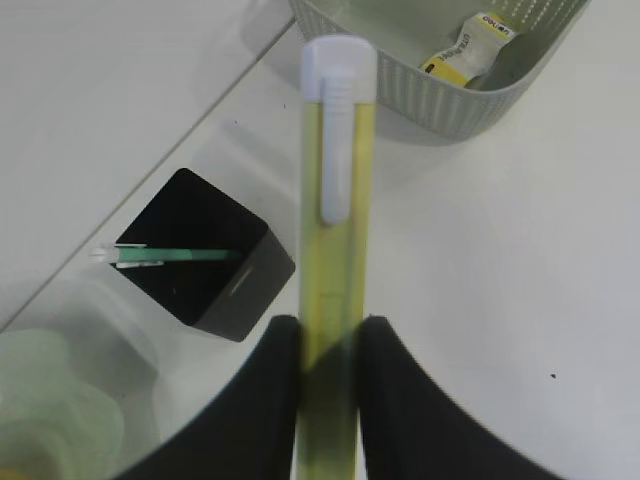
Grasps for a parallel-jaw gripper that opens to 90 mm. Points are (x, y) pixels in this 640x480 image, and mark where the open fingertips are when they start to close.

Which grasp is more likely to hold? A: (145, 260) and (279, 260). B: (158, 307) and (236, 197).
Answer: B

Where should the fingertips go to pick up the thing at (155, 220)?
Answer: [[174, 322], [245, 201]]

